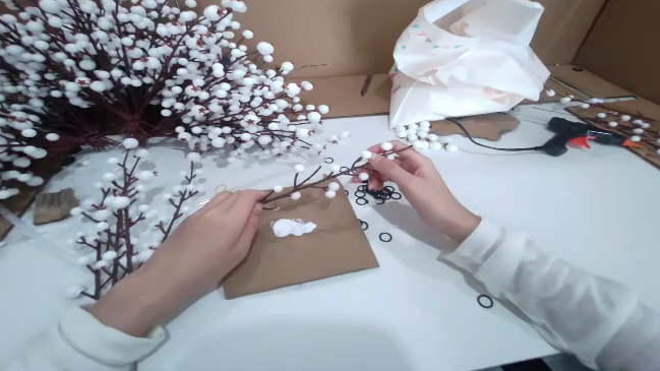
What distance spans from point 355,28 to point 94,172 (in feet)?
1.674

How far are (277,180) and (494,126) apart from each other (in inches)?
14.26

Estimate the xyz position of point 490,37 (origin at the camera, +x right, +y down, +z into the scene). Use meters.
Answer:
(0.236, -0.285, 0.429)

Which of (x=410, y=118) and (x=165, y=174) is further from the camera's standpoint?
(x=410, y=118)

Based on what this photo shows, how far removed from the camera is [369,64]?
600 millimetres

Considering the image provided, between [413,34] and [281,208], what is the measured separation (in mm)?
347

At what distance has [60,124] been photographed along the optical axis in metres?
0.453

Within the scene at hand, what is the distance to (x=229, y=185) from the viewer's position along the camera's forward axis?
414 millimetres

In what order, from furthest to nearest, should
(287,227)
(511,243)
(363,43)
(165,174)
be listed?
(363,43), (165,174), (287,227), (511,243)

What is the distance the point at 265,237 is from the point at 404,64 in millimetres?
384

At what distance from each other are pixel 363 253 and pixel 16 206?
1.271 ft

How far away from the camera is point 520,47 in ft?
1.405

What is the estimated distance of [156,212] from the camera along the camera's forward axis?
1.245 feet

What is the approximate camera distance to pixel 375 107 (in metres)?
0.555

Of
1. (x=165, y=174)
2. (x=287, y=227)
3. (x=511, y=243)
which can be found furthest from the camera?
(x=165, y=174)

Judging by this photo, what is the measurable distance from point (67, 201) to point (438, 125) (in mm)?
512

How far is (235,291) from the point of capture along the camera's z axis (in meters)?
0.330

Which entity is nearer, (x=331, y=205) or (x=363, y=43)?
(x=331, y=205)

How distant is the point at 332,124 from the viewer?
50.6 centimetres

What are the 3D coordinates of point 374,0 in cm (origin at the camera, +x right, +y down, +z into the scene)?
(7.9, -42.4, 49.7)

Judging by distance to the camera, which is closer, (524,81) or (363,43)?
(524,81)

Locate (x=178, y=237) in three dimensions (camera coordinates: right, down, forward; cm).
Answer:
(-12.6, 5.5, 29.1)

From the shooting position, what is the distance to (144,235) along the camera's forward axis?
369mm
